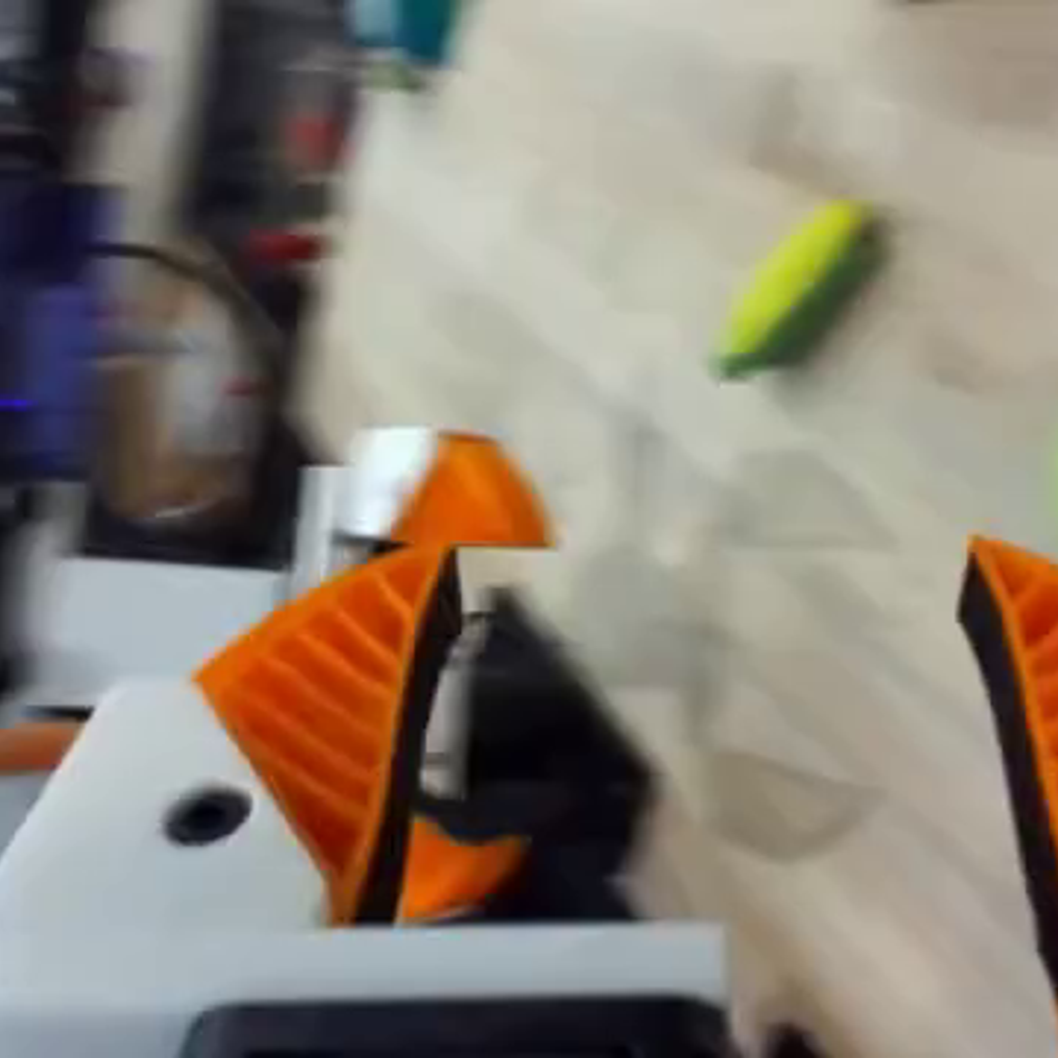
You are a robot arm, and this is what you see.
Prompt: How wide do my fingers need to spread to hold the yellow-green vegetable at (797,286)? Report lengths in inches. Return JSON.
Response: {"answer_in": 1.6}

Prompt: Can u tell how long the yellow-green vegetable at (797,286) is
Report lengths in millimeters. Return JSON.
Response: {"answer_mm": 92}

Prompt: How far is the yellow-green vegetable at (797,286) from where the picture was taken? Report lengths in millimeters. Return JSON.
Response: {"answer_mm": 443}

